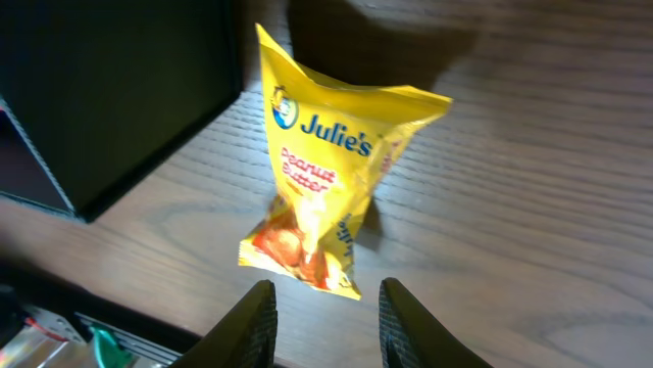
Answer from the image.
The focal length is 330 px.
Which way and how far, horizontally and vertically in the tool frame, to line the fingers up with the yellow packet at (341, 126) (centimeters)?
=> Right 0.5 cm, up 4.4 cm.
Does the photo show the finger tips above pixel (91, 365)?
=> Yes.
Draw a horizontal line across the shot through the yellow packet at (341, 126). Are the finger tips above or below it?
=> Below.
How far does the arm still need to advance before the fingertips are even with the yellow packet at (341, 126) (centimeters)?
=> Approx. 2.8 cm.
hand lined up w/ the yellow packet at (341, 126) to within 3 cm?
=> no
